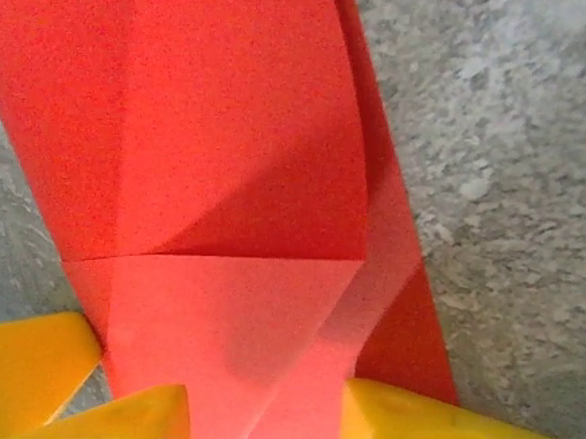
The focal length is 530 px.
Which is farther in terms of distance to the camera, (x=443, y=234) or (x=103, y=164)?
(x=103, y=164)

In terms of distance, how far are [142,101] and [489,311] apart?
68 mm

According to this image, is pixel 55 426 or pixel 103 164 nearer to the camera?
pixel 55 426

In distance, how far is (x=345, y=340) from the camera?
0.297 feet

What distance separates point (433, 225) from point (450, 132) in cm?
1.3

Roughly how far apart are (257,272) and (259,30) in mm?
42

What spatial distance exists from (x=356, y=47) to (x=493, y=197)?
0.087ft

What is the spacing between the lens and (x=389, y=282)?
0.267ft

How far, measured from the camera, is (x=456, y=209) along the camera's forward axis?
0.071 metres

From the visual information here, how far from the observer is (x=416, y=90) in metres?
0.068

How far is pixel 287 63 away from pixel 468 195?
0.031 meters

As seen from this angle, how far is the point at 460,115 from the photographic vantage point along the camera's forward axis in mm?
66

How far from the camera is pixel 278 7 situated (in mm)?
74

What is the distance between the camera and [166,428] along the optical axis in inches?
2.93

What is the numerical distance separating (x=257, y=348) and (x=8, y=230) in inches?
3.59

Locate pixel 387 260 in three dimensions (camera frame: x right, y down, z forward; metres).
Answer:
(0.014, 0.006, 0.080)

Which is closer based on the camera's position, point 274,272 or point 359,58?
point 359,58

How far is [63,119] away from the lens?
11.2 centimetres

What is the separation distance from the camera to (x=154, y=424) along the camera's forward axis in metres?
0.074

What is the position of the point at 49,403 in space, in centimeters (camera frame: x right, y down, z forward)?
(-5.7, 4.3, 12.1)

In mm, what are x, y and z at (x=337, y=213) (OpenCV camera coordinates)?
(7, -1, 81)
